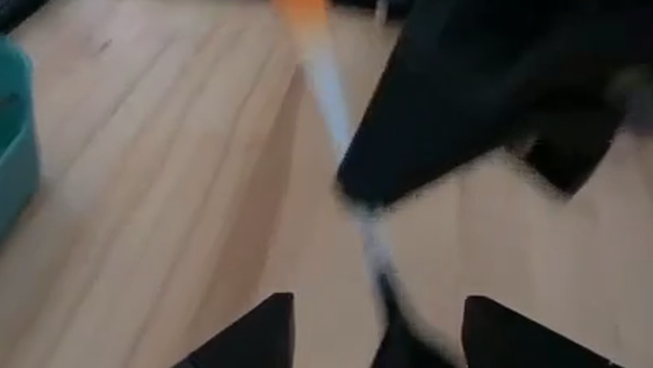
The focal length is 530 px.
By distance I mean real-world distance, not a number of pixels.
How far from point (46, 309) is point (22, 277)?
0.029 metres

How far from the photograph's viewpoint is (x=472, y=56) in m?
0.125

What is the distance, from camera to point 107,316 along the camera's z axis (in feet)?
0.876

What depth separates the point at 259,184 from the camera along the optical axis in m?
0.348

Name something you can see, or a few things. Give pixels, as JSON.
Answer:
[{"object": "orange-handled fork", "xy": [323, 80]}]

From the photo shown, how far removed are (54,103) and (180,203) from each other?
148 mm

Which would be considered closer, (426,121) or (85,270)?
(426,121)

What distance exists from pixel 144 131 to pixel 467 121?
30.4cm

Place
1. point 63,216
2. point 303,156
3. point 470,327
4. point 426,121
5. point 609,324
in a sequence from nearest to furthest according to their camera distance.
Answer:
1. point 470,327
2. point 426,121
3. point 609,324
4. point 63,216
5. point 303,156

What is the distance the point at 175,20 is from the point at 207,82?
11.2 cm

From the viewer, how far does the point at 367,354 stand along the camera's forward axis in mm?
259

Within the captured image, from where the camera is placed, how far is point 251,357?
7.4cm

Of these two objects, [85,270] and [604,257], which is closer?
[85,270]

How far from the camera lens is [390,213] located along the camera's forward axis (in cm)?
33.5

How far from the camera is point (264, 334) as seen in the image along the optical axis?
0.082 metres

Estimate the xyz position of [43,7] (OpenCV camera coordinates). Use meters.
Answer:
(-0.261, -0.162, 0.508)

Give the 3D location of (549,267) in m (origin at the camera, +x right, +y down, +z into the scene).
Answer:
(0.133, 0.050, 0.309)

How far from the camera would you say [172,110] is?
0.403 meters
